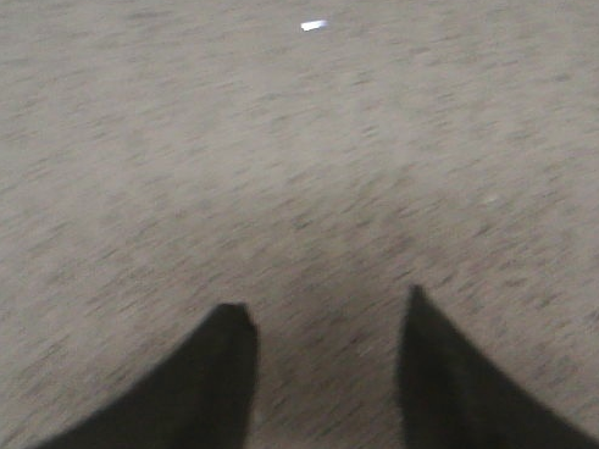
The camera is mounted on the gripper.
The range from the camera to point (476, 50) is 0.266 m.
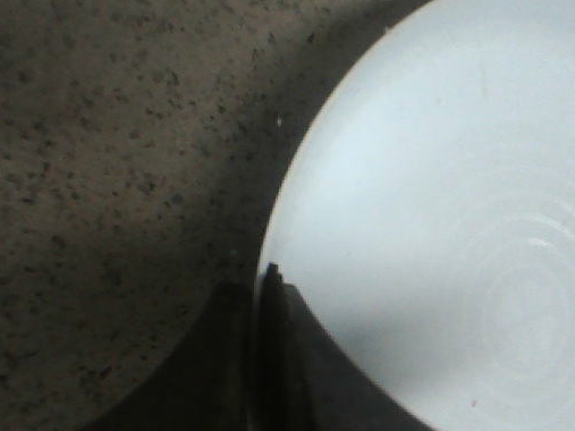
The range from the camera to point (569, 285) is 0.190 m.
